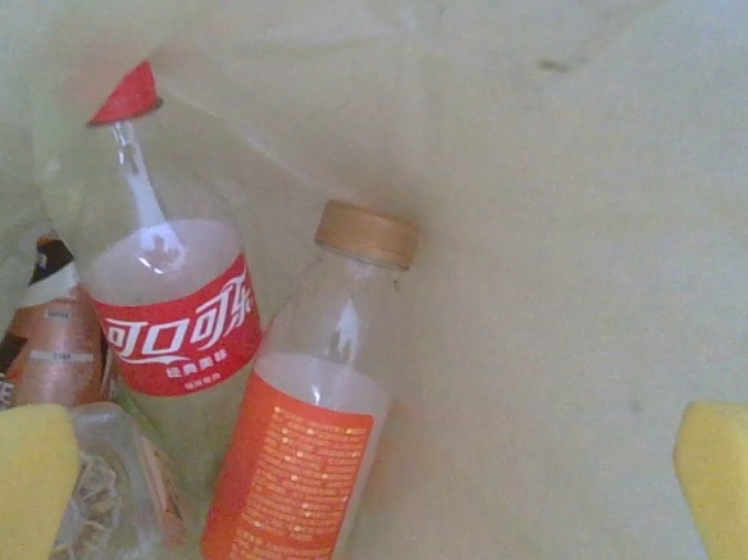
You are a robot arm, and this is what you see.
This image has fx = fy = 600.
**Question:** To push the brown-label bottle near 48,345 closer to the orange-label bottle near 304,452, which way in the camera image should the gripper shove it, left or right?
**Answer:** right

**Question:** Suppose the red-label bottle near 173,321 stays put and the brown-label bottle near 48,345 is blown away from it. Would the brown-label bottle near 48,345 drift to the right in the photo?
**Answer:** no

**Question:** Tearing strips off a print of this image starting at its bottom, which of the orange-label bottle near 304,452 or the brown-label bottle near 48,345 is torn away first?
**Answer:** the orange-label bottle

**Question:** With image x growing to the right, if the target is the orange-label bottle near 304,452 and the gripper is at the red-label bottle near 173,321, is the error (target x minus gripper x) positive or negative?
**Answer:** positive

